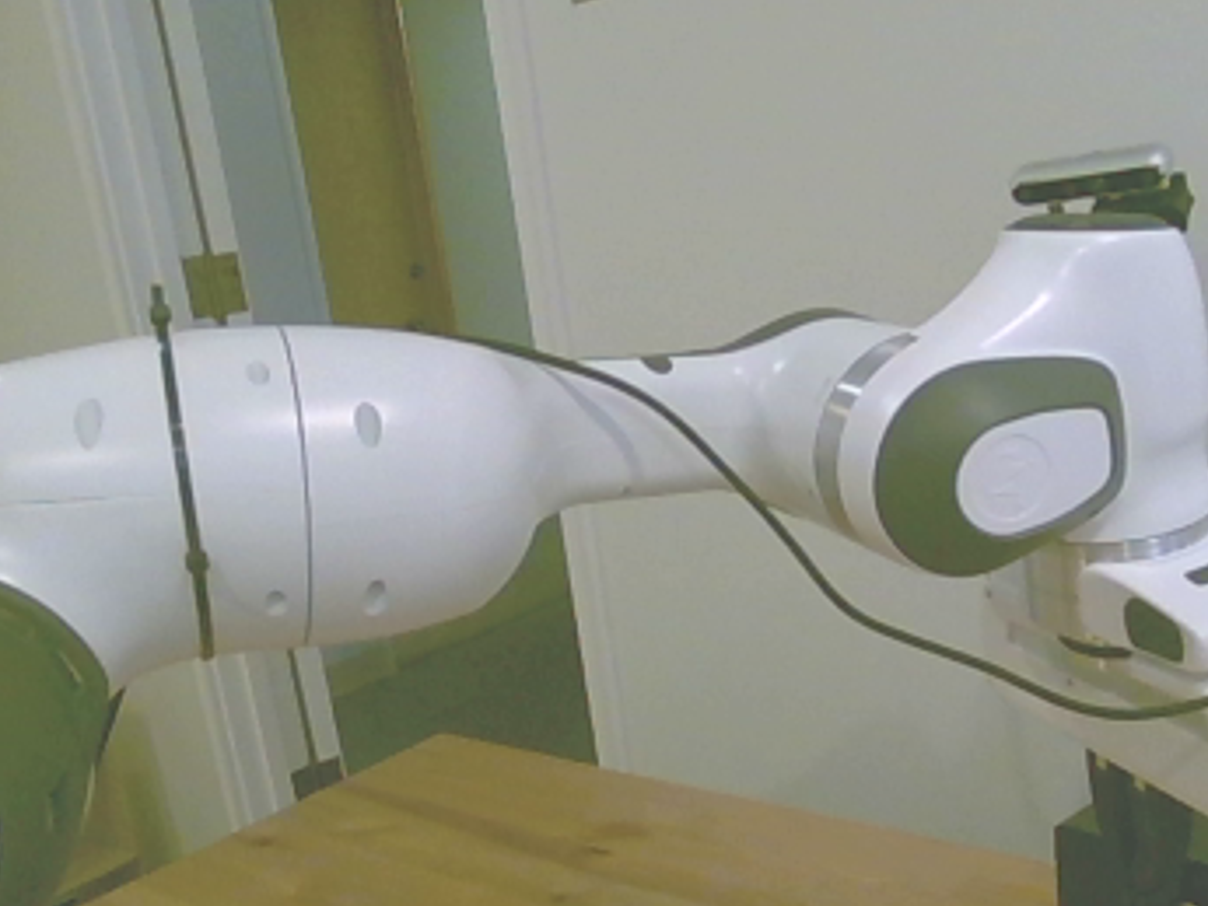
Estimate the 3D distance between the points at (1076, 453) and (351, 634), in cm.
27.7
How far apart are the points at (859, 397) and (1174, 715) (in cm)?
20.1
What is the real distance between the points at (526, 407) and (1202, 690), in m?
0.294
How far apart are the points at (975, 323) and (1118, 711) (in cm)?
20.6
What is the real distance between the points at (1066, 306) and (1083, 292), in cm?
0.9
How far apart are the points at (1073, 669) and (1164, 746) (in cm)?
6.3
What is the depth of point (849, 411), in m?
0.542
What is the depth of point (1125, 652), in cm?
60.5
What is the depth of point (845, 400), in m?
0.547
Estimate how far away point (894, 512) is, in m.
0.524
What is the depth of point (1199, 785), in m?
0.591
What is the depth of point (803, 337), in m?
0.608
